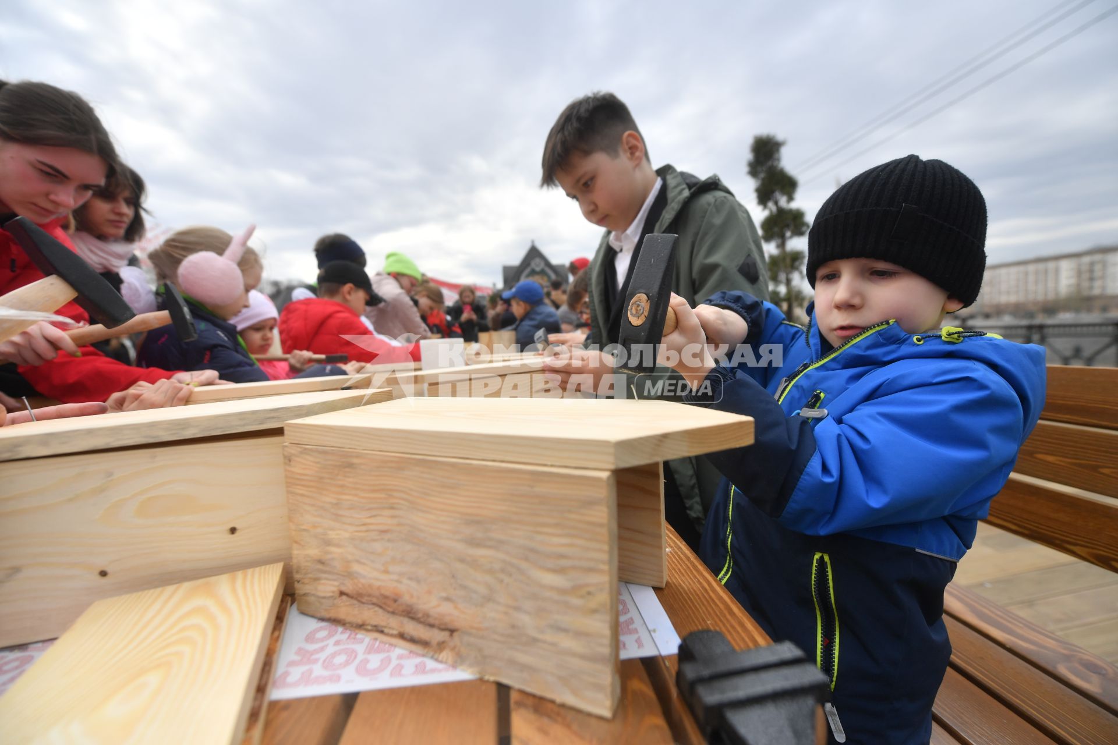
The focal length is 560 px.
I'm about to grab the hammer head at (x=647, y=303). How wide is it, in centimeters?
3.5 cm.
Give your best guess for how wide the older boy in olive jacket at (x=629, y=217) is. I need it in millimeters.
304 mm.
